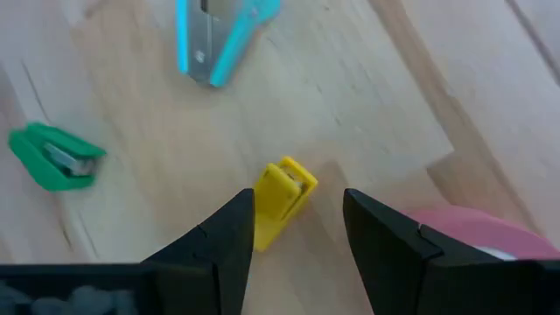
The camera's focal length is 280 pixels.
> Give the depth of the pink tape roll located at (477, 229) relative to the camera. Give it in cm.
It's 11.0 cm away.
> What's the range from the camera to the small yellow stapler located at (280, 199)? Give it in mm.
Estimated at 117 mm.
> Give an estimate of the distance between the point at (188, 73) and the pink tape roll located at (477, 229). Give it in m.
Straight line: 0.135 m.
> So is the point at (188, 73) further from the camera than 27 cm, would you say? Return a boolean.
False
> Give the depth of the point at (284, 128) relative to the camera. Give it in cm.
Roughly 12.6 cm from the viewpoint.
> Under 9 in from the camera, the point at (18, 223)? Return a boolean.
True
